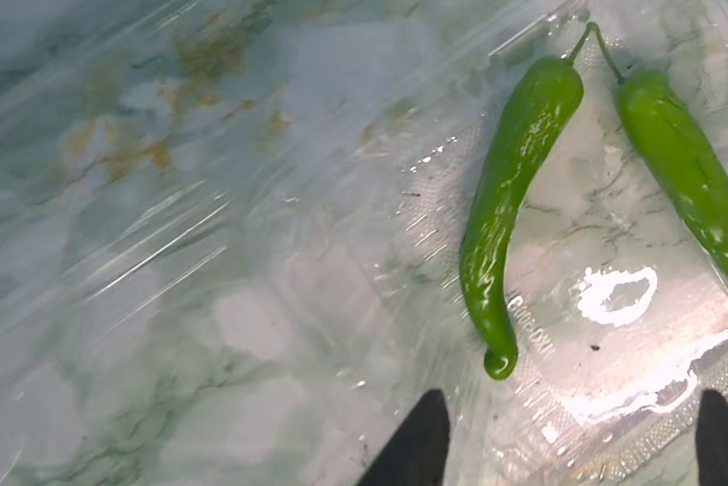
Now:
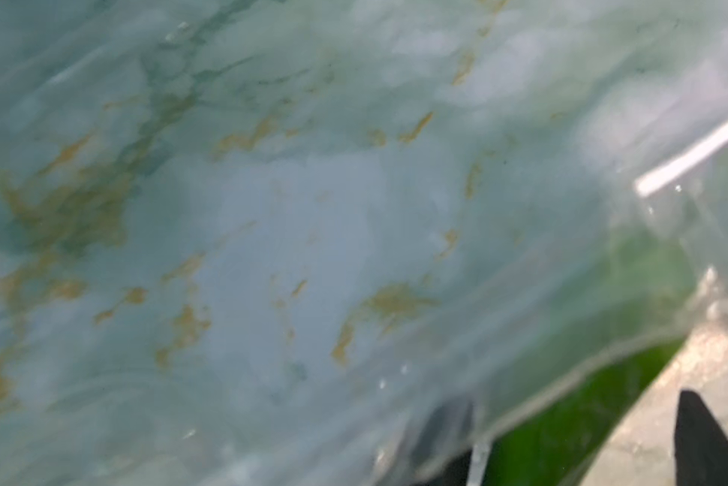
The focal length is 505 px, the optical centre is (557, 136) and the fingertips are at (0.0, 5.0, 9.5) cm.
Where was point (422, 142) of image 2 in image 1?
[415, 17]
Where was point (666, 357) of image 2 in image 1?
[561, 122]
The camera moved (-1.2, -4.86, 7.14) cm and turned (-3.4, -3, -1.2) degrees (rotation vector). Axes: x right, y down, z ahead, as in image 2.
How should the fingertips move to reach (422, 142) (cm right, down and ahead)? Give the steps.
Match in image 1: (415, 17)
Lens distortion: small, but non-square pixels can throw off triangulation
Depth ≈ 9.5 cm
Right of the camera = (x - centre x) · depth / focal length = (422 - 557) · 9.5 / 505 = -2.5 cm
Down from the camera = (y - centre y) · depth / focal length = (142 - 136) · 9.5 / 505 = 0.1 cm
From the fingertips = (right, down, depth) - fingertips = (-2.5, 0.1, 9.5) - (0.0, 5.0, 9.5) = (-2.5, -4.9, 0.0) cm
Would the fingertips close on that exact spot? no
